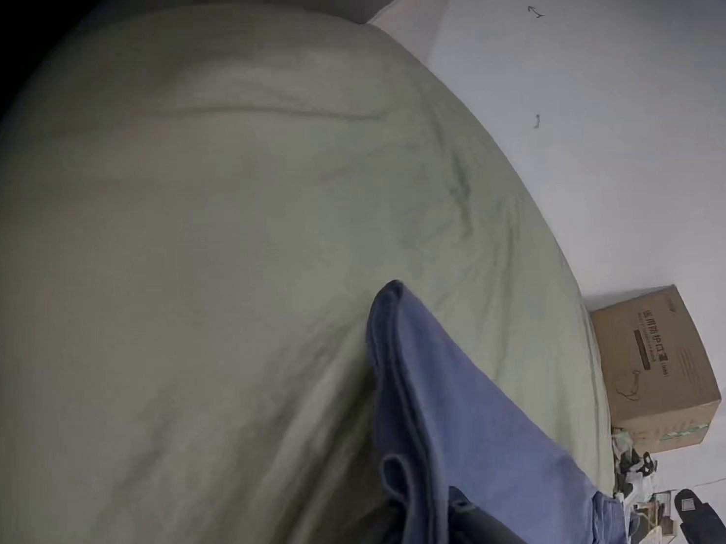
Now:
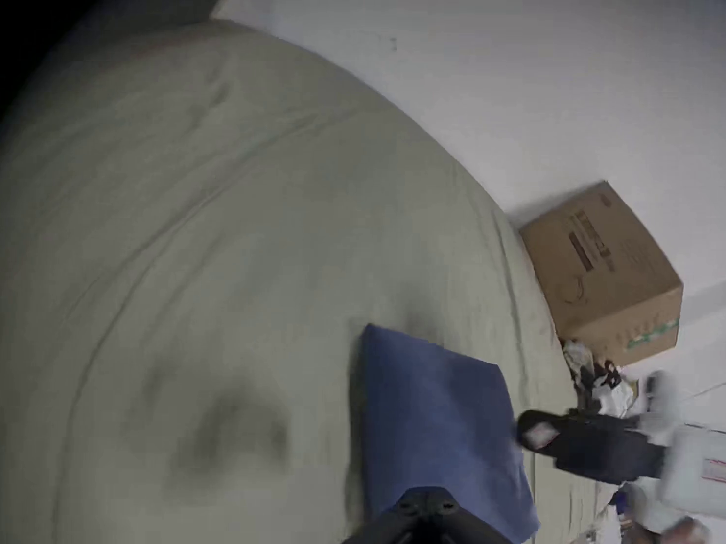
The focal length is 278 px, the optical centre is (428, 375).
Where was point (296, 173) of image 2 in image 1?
[523, 308]
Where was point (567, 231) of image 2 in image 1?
[633, 327]
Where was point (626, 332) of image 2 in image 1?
[664, 428]
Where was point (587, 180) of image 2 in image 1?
[659, 282]
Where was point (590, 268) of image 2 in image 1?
[647, 368]
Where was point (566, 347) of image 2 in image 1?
[614, 434]
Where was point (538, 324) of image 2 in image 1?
[602, 417]
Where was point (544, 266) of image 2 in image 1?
[608, 356]
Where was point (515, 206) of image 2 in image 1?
[593, 293]
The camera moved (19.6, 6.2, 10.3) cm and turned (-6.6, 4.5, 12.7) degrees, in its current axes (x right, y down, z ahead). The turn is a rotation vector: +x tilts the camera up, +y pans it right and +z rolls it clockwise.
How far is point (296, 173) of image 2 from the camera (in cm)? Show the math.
Same point in image 1: (523, 308)
Lens distortion: too large to triangulate
Depth ≈ 20.7 cm
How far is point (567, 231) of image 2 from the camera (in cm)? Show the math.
Same point in image 1: (633, 327)
Lens distortion: too large to triangulate
Depth ≈ 94.9 cm
